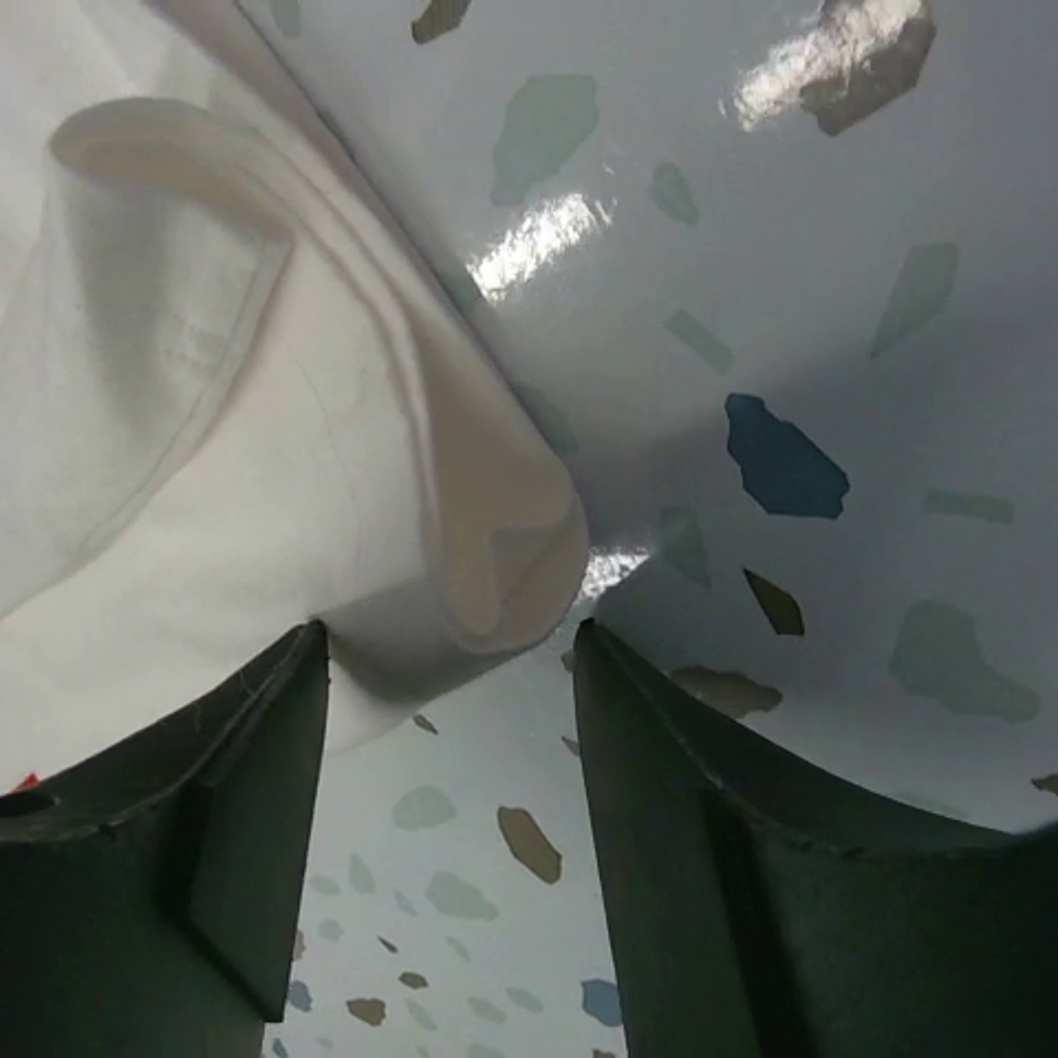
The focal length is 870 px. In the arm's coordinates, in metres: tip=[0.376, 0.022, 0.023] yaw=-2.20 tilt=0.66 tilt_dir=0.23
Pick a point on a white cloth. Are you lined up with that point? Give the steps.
White cloth: at (102, 435)
Going straight down, the gripper lands at: (448, 646)
Gap right in the image ≈ -0.062 m
Gap up in the image ≈ 0.031 m
Image right, in the arm's axes = (cos(yaw), sin(yaw)) = (cos(-2.20), sin(-2.20)) = (-0.589, -0.808)
Image up, in the arm's axes = (-sin(yaw), cos(yaw)) = (0.808, -0.589)
Move = gap right · image right + gap up · image up = -0.062 · (-0.589, -0.808) + 0.031 · (0.808, -0.589) = (0.062, 0.032) m
Goal = tip + move = (0.376, 0.022) + (0.062, 0.032) = (0.438, 0.054) m
Length of the move = √(0.062² + 0.032²) = 0.070 m
Lined up (within 0.02 m)? 0.070 ≥ 0.02, so no
